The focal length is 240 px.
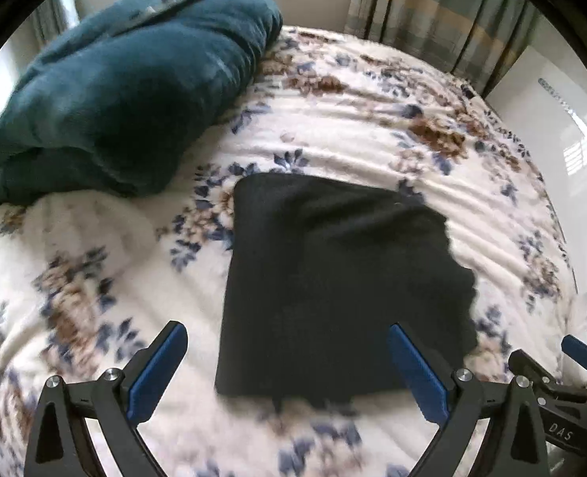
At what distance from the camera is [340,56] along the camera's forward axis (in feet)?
1.83

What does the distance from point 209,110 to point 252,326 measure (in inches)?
10.60

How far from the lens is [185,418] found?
7.30 inches

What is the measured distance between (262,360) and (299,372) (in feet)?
0.13

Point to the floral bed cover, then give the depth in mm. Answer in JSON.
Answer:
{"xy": [87, 260], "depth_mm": 247}

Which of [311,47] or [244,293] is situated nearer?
[244,293]

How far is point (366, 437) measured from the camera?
0.647 feet

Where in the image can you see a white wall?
(554, 102)

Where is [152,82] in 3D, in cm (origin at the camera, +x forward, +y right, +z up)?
(20.0, -15.8, 18.0)

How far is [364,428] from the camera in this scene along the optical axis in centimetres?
20.3

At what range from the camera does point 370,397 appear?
0.22m

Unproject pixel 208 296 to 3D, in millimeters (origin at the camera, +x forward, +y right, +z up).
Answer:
(251, -94, -64)

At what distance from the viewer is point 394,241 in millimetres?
294

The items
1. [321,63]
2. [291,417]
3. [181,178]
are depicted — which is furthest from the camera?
[321,63]

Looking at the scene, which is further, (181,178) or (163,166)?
(181,178)

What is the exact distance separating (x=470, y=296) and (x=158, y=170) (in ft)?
1.46

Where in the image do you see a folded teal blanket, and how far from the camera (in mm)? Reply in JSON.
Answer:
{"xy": [126, 94], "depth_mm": 186}

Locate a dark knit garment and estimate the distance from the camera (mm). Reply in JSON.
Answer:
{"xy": [336, 284], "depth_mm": 262}

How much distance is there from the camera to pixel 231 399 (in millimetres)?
205

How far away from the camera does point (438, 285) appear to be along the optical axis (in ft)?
0.89

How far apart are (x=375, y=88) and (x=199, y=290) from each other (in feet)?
1.85
